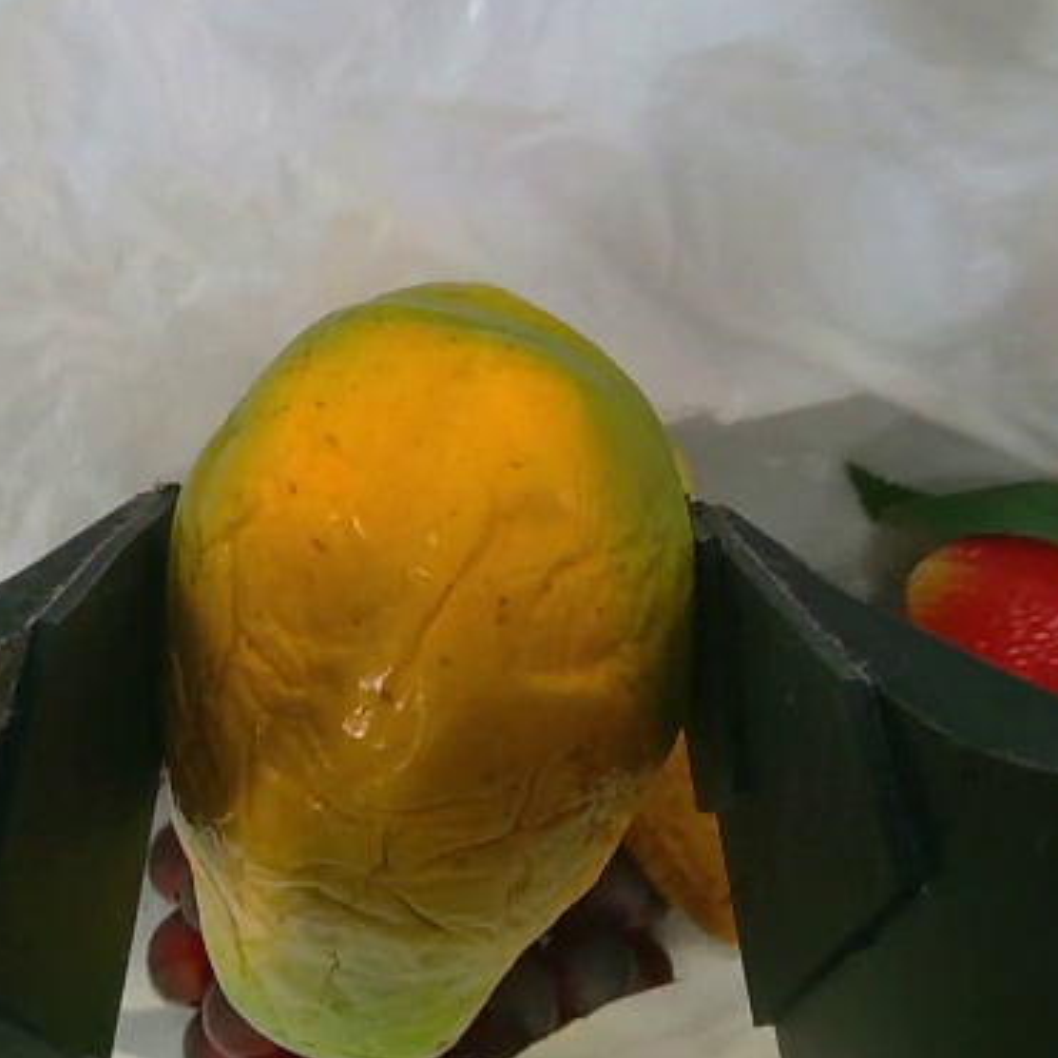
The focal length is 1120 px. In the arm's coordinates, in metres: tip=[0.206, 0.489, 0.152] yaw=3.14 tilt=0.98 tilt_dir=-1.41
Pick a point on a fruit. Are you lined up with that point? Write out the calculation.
Fruit: pixel (434, 529)
Spot straight below the gripper: (439, 535)
Offset right in the image ~ 0.012 m
Offset up in the image ~ 0.002 m
Image right, in the arm's axes = (cos(yaw), sin(yaw)) = (cos(3.14), sin(3.14)) = (-1.000, 0.002)
Image up, in the arm's axes = (-sin(yaw), cos(yaw)) = (-0.002, -1.000)
Move = offset right * image right + offset up * image up = 0.012 * (-1.000, 0.002) + 0.002 * (-0.002, -1.000) = (-0.012, -0.002) m
Goal = tip + move = (0.206, 0.489) + (-0.012, -0.002) = (0.194, 0.487) m
Length of the move = sqrt((-0.012)**2 + (-0.002)**2) = 0.012 m
Lined up (within 0.02 m)? 0.012 < 0.02, so yes
